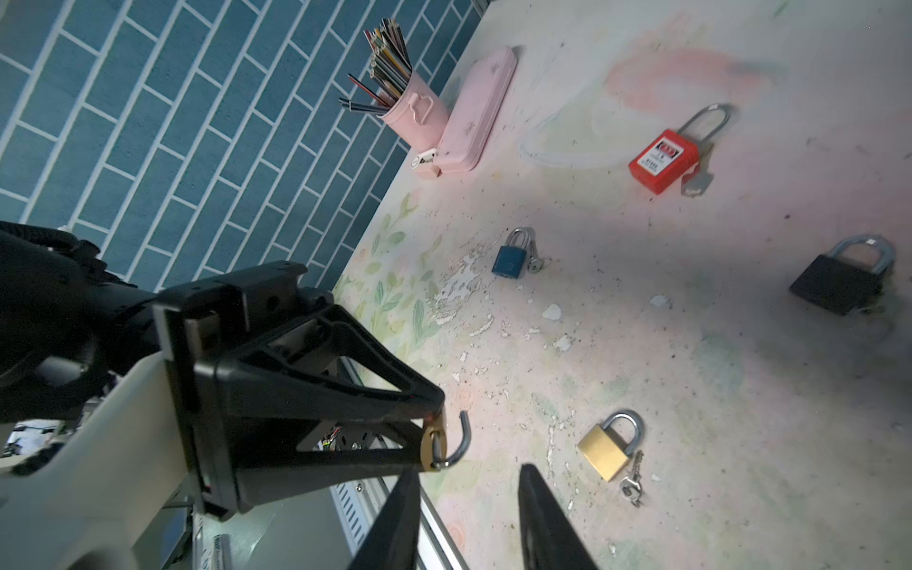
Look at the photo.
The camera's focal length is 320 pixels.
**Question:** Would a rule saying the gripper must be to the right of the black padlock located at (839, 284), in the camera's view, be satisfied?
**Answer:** No.

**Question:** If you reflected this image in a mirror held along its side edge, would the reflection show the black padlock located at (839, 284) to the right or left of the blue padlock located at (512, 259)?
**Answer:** Left.

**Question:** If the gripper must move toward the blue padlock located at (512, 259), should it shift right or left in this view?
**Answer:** Right.

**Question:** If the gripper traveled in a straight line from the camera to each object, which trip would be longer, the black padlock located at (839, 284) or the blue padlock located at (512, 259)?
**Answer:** The blue padlock.

